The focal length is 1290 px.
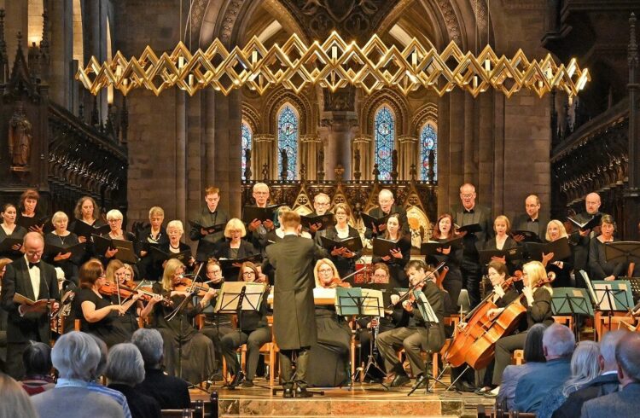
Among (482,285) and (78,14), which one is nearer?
(482,285)

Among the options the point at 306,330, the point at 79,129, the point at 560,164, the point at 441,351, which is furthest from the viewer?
the point at 560,164

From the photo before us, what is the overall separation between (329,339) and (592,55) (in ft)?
33.5

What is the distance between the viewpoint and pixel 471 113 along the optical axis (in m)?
25.9

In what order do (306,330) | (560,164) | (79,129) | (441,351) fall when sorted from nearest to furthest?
1. (306,330)
2. (441,351)
3. (79,129)
4. (560,164)

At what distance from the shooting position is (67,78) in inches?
820

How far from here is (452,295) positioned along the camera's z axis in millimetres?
13219

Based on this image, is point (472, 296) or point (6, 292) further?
point (472, 296)

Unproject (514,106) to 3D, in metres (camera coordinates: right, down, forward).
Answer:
(3.71, -1.96, 24.61)

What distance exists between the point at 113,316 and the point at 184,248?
1916 millimetres

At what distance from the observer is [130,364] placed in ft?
20.9

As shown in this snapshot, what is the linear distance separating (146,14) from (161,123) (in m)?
2.18

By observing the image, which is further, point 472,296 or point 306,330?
point 472,296

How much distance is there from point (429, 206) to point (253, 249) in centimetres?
1637

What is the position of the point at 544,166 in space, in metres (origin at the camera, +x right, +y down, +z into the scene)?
(4.25, -0.80, 24.44)

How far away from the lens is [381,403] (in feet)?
35.6

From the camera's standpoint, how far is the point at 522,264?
40.7 ft

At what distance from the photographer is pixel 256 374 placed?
13.5m

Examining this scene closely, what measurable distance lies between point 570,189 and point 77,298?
13477mm

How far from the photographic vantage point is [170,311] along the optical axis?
39.4ft

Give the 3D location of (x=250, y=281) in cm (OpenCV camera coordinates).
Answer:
(-66, 69, 1232)

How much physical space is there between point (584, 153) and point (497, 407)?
560 inches

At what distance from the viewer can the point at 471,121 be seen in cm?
2584
